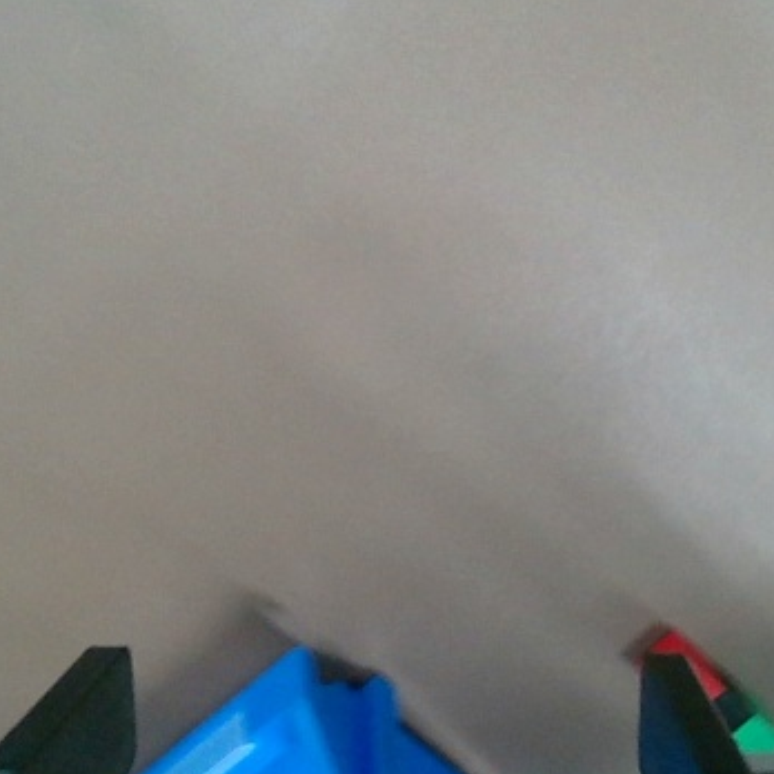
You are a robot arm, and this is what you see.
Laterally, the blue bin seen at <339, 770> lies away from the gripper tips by 4.2 centimetres to the left.
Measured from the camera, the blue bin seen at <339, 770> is 43.3 centimetres away.
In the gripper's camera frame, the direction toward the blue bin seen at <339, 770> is down.
